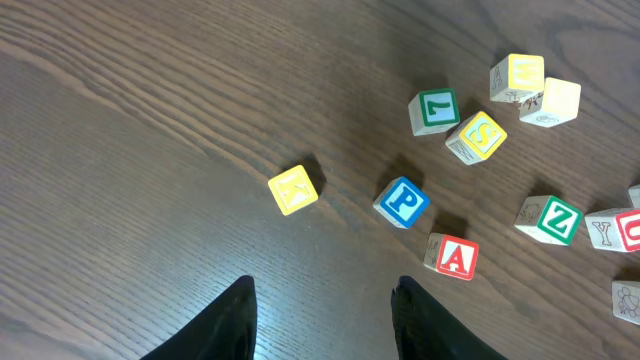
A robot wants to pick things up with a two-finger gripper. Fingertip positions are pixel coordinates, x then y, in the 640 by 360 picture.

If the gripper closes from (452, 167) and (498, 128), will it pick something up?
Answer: Yes

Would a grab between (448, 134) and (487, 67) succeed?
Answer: No

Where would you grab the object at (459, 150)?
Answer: [[447, 178], [490, 105]]

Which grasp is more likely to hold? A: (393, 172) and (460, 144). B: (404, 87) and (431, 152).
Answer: B

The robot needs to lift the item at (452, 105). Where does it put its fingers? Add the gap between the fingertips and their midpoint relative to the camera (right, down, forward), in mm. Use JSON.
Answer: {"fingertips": [[394, 127], [460, 100]], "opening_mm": 64, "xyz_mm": [92, -58, 282]}

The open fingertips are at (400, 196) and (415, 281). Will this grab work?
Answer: No

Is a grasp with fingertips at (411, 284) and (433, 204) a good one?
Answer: No

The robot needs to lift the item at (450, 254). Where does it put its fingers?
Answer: [[441, 283], [448, 224]]

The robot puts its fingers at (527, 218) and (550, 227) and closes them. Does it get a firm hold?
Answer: No

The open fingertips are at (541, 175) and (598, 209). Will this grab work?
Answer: No

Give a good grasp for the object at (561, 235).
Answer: [[518, 260], [551, 176]]

